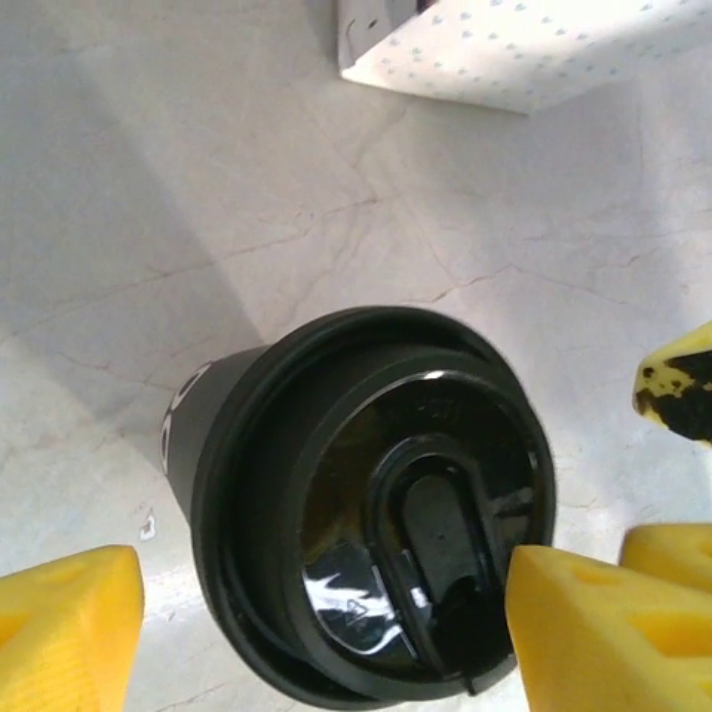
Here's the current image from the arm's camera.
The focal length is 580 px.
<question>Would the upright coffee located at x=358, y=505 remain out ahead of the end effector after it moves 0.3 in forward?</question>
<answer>Yep.</answer>
